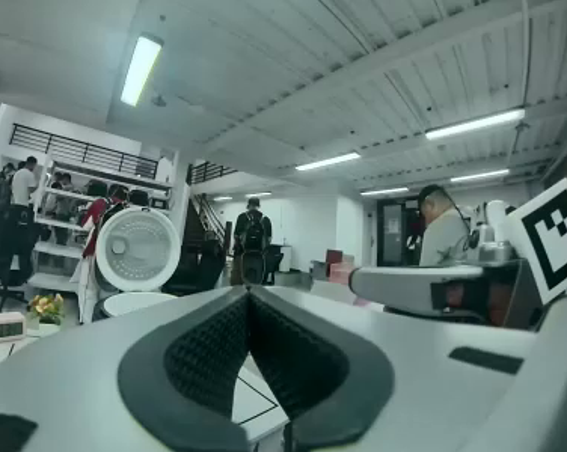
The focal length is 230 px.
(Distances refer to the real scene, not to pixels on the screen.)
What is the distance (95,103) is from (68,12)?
1.777 m

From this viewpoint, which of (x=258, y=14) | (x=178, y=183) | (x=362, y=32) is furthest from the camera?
(x=178, y=183)

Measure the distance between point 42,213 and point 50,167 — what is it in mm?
729

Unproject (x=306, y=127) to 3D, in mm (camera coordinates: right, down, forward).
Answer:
(396, -1515, 3320)

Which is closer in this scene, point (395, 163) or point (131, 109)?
point (131, 109)

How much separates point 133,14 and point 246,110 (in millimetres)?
1996

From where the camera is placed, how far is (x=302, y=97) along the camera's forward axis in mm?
2376

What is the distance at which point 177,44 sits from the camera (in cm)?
154.7

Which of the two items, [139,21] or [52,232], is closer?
[139,21]

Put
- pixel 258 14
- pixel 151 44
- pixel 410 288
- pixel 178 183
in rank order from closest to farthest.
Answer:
pixel 410 288 < pixel 151 44 < pixel 258 14 < pixel 178 183

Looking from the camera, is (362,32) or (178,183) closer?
(362,32)

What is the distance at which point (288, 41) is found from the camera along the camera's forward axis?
5.330ft

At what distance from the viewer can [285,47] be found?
1698mm

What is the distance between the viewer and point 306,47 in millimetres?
1696

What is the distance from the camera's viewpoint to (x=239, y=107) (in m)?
2.767

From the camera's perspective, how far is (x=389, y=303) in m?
0.161

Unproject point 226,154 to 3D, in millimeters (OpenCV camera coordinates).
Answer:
(-1173, -1491, 4481)

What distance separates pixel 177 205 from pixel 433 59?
4.124m

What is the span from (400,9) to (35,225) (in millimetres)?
4007

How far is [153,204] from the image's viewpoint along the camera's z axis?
125.25 inches

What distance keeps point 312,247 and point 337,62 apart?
185.19 inches

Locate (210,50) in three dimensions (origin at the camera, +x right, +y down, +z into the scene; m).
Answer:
(-0.661, -1.664, 1.676)

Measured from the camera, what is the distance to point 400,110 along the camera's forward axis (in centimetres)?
270.3
